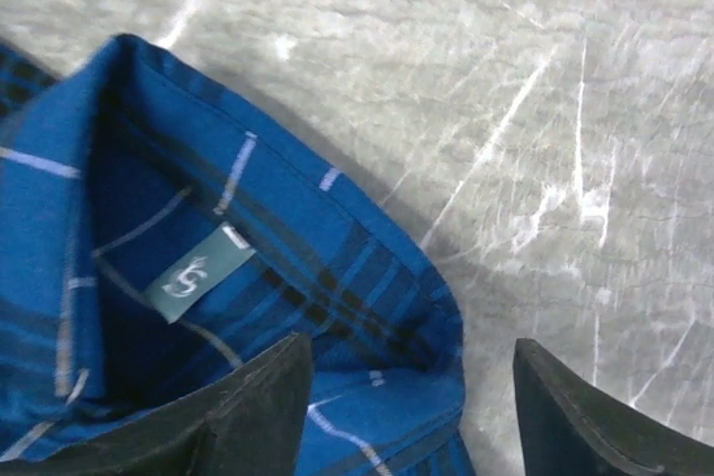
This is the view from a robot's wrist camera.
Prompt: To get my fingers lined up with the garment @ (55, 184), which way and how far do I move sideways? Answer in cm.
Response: left 10.4

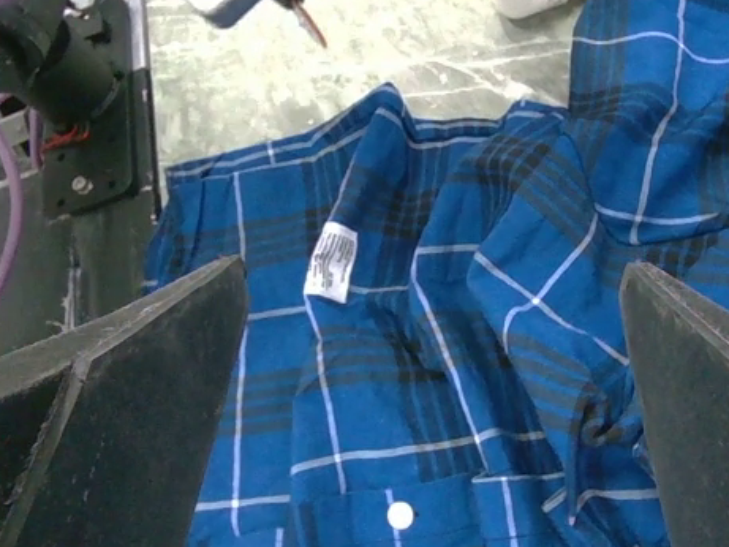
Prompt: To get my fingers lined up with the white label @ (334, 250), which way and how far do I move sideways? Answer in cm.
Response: left 6.7

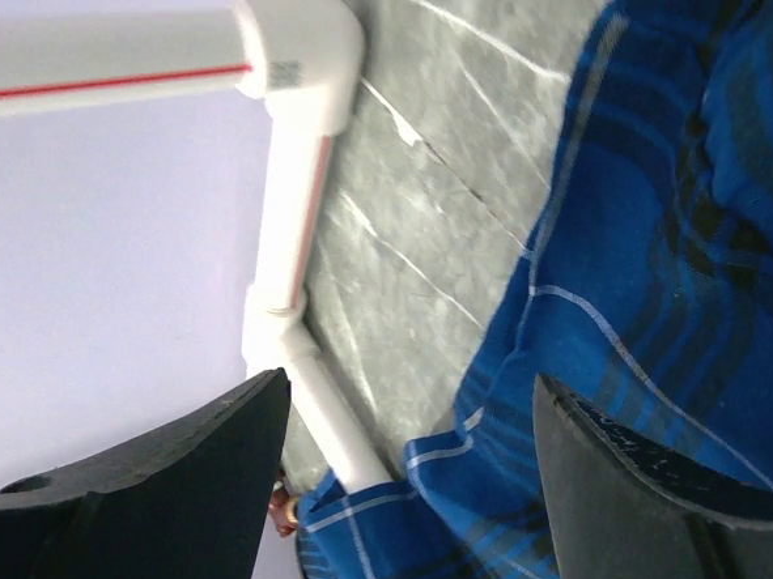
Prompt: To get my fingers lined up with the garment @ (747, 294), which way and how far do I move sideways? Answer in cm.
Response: right 6.5

